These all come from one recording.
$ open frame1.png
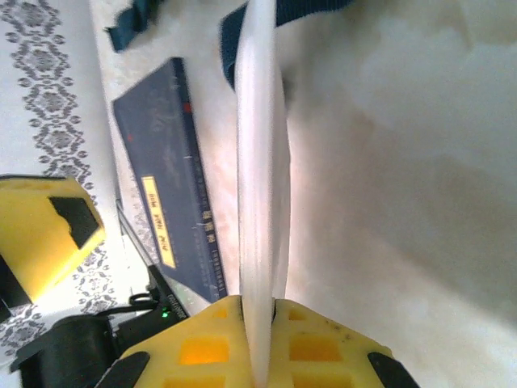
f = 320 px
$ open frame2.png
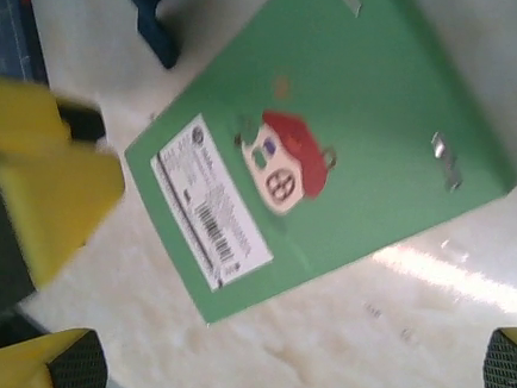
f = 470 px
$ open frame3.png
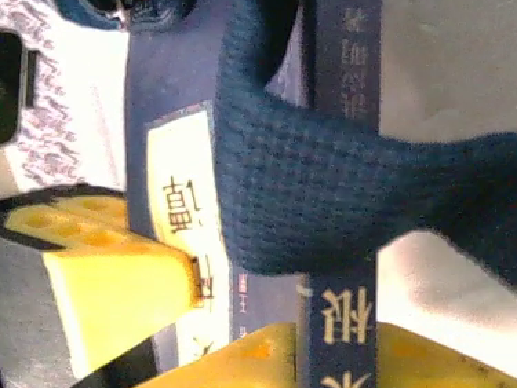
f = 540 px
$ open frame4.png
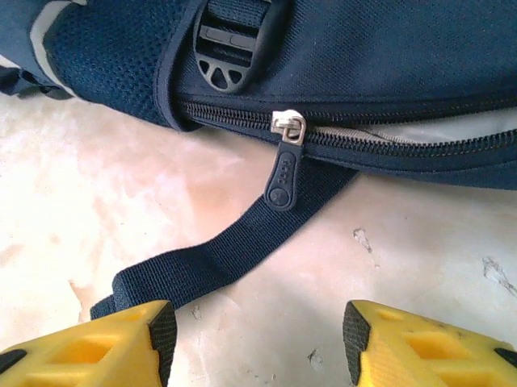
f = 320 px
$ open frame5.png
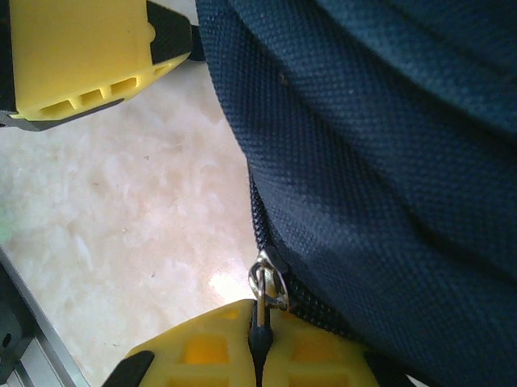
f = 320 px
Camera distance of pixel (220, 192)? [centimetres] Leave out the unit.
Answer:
17.9
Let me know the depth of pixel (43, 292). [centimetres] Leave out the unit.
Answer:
22.6
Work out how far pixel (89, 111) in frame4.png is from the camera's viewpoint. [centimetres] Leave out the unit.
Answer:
22.3
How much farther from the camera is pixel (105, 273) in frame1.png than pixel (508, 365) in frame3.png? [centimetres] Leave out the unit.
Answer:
49.4
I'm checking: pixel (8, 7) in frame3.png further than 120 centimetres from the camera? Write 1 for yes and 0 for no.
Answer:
0
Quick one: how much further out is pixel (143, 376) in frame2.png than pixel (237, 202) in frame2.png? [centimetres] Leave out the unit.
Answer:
10.1
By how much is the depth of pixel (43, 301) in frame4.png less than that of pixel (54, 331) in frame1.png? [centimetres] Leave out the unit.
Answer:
15.0
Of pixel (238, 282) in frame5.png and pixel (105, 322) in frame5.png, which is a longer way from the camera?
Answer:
pixel (105, 322) in frame5.png
